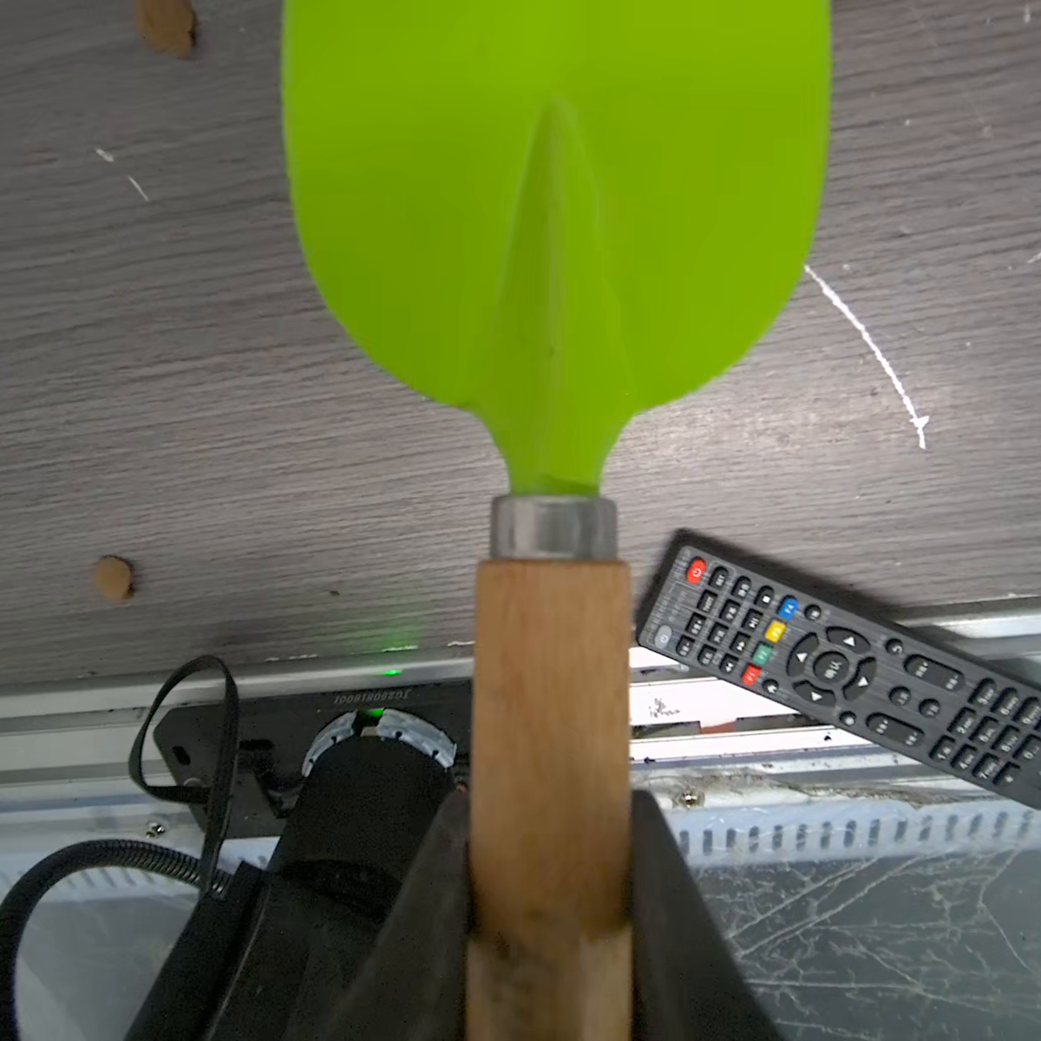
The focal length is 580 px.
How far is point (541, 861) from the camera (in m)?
0.071
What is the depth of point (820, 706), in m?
0.219
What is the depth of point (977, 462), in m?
0.197
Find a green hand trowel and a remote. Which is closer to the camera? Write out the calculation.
Green hand trowel: pixel (554, 164), depth ≈ 7.9 cm
Remote: pixel (1000, 731), depth ≈ 21.6 cm
Comparison: 7.9 < 21.6
Closer to the camera: green hand trowel
